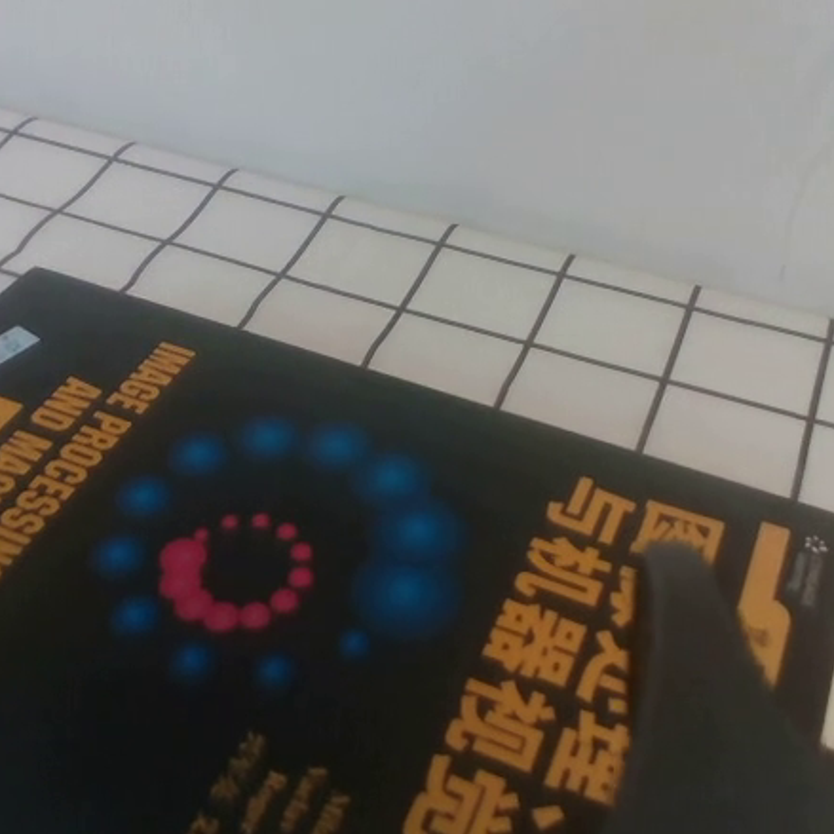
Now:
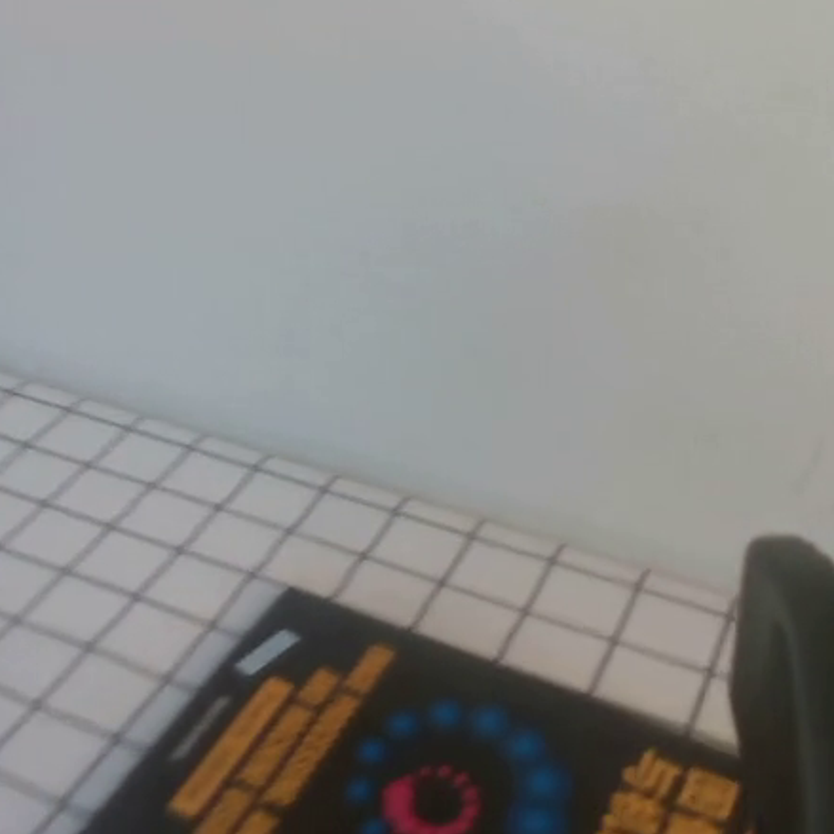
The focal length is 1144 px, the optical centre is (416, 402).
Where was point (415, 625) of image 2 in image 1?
[237, 333]
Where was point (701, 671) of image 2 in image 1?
[655, 381]
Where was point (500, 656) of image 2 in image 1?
[362, 369]
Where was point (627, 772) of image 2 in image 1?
[554, 509]
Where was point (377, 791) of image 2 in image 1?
[148, 554]
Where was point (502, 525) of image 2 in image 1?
[370, 202]
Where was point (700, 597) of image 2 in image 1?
[650, 286]
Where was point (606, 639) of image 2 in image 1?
[518, 343]
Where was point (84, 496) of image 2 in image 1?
out of view
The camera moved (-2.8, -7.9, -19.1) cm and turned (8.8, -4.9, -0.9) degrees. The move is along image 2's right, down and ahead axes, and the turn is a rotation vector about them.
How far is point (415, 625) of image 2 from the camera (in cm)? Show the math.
In image 1: (237, 333)
Lens distortion: small
With the camera's turn undone = (237, 333) rotated by (-8.8, 4.9, 0.9) degrees = (336, 507)
Disparity in y = 507 - 625 = -118 px
Pixels from centre = 507 - 402 = 105 px
Depth = (focal length * move down - pixels from centre * move ahead) / disparity = (1144 * (-7.9) - 105 * (-19.1)) / (-118) = (-9037.6 - (-2005.5)) / (-118) = -7032.1 / (-118) = 59.6 cm
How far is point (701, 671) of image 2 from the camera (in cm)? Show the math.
In image 1: (655, 381)
Lens distortion: small
With the camera's turn undone = (655, 381) rotated by (-8.8, 4.9, 0.9) degrees = (761, 564)
Disparity in y = 564 - 671 = -107 px
Pixels from centre = 564 - 402 = 162 px
Depth = (focal length * move down - pixels from centre * move ahead) / disparity = (1144 * (-7.9) - 162 * (-19.1)) / (-107) = (-9037.6 - (-3094.2)) / (-107) = -5943.4 / (-107) = 55.5 cm
